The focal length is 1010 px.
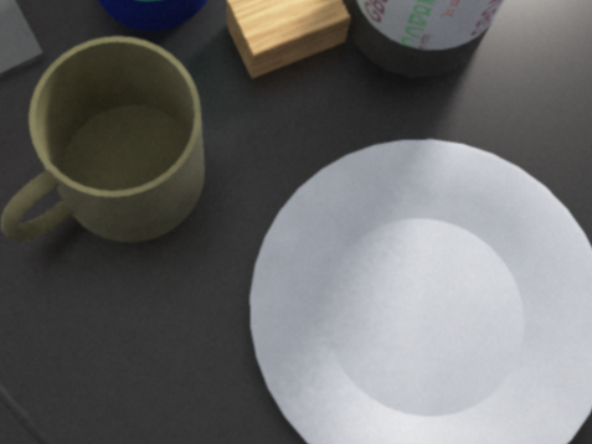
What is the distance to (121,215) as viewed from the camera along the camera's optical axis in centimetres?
52.4

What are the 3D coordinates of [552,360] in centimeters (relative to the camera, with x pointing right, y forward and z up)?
(14.1, 56.9, -7.6)

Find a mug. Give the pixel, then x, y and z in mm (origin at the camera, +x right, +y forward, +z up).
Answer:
(113, 143), at (-108, 592, 47)

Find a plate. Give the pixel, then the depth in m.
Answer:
[430, 319], 0.577 m

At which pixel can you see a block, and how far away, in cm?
(287, 20), 58.6 cm

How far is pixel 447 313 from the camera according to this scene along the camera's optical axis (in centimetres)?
57.9

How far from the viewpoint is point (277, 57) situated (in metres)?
0.598

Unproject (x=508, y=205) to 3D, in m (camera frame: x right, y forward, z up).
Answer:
(0.121, 0.587, 0.010)

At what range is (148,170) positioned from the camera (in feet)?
1.932

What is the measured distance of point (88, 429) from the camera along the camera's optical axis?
55.3cm

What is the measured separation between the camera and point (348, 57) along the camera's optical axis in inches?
24.41

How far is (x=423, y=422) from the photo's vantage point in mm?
561

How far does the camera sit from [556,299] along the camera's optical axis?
0.578 metres
